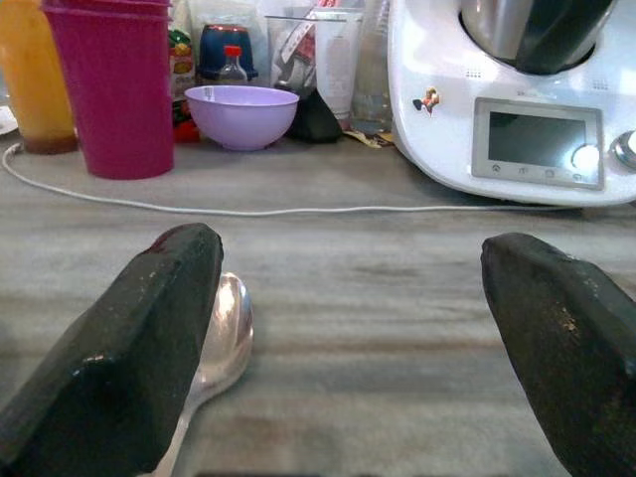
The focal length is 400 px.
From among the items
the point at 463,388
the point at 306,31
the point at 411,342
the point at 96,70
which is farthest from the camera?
the point at 306,31

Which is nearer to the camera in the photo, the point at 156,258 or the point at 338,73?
the point at 156,258

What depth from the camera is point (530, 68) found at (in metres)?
0.414

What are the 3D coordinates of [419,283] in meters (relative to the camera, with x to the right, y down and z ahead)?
(0.068, 0.033, 0.269)

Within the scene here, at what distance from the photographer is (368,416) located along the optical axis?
6.80 inches

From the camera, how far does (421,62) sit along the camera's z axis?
0.427 meters

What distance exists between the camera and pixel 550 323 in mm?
73

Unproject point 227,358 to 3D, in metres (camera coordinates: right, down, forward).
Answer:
(-0.041, 0.055, 0.181)

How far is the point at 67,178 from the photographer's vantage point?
1.274 ft

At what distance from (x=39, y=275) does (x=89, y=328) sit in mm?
228

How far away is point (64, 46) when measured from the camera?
34.3 centimetres

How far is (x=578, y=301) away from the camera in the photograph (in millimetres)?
67

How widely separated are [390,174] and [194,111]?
0.241m

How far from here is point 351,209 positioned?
1.195 feet

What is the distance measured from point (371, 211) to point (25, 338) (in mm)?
270

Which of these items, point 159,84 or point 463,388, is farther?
point 159,84

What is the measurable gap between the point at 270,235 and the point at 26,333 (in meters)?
0.164

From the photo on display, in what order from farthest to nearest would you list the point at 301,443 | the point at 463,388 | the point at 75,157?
the point at 75,157 → the point at 463,388 → the point at 301,443

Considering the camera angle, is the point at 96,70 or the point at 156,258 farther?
the point at 96,70

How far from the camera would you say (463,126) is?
0.402 metres

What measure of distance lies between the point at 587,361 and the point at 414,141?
1.172 feet

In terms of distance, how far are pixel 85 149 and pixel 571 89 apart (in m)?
0.490

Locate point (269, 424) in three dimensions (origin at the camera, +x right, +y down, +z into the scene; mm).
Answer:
(-20, 78, 165)
